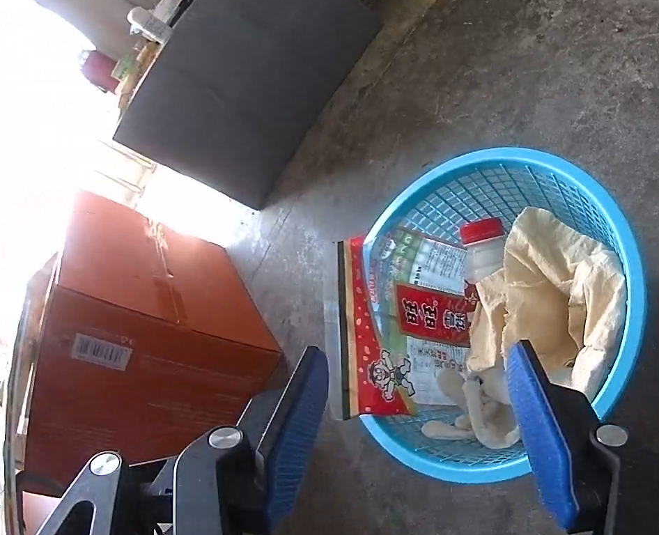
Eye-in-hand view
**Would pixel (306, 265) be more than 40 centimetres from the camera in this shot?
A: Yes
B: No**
A

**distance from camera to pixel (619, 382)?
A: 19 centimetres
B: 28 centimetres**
A

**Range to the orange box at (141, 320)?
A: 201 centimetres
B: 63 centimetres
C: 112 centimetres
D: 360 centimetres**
B

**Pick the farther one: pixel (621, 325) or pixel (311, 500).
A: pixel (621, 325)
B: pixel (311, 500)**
B

